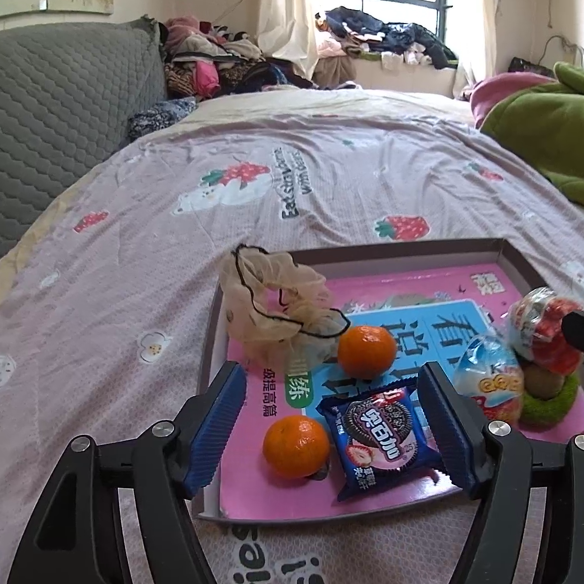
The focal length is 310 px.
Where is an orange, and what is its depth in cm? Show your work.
Pixel: (367, 350)
Endpoints: (337, 350), (396, 355)
Span in the image = √((396 - 337)² + (355 - 350)²) = 59 px
True span ≈ 4.1 cm
Distance from the camera = focal length · true span / span in the image = 310 · 4.1 / 59 = 21.5 cm
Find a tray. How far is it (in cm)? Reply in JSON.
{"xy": [515, 252], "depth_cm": 29.5}
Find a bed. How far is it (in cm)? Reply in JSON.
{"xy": [340, 182], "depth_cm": 45.7}
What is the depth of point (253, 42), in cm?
170.1
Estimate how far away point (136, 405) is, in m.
0.189
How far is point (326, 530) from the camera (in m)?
0.140
